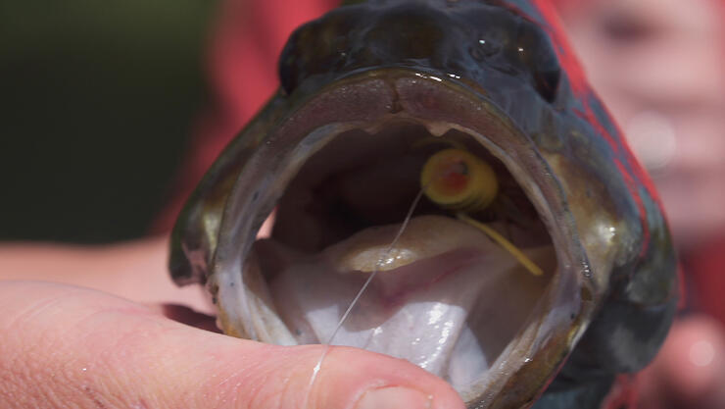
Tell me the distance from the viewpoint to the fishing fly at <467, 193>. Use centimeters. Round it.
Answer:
30 centimeters
